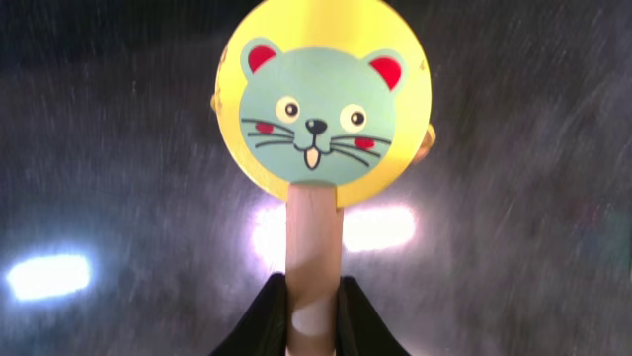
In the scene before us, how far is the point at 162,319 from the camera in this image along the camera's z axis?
242 millimetres

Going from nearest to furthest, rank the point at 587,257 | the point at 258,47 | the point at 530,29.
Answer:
1. the point at 258,47
2. the point at 530,29
3. the point at 587,257

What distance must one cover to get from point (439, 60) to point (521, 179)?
10.2 centimetres

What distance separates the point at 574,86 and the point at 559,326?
0.589 feet

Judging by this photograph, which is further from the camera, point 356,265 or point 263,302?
point 356,265

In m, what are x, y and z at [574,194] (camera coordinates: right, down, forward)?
(0.186, 0.009, 0.230)

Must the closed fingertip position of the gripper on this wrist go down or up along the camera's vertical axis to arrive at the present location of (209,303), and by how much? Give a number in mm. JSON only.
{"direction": "down", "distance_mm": 60}

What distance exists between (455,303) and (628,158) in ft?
0.520

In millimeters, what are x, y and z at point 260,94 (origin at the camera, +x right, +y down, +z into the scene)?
(-12, -20, 73)

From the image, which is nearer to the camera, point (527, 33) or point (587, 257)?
point (527, 33)

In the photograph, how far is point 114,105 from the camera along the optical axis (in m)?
0.212

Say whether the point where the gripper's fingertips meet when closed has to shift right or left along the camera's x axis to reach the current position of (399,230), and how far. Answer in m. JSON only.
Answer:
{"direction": "right", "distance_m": 0.061}

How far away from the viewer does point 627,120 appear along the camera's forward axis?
22.3 centimetres

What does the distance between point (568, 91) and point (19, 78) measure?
1.190 feet

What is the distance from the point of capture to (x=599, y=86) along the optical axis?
0.218 meters

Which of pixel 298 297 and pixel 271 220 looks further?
pixel 271 220

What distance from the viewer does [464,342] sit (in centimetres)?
24.9

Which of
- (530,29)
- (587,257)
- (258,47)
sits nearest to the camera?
(258,47)

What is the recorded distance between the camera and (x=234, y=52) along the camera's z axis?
73 mm

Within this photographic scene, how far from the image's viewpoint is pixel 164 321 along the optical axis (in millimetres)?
243

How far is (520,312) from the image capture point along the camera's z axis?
0.245 m

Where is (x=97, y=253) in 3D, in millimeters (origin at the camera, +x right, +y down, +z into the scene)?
(-156, 52, 231)

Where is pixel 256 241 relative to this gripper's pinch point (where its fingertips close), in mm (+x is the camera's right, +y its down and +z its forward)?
(-42, 13, 133)

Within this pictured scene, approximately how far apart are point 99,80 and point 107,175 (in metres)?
0.063

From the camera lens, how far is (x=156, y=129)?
0.216 m

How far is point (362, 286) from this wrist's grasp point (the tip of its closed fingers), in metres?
0.152

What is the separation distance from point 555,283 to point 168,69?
31.5 centimetres
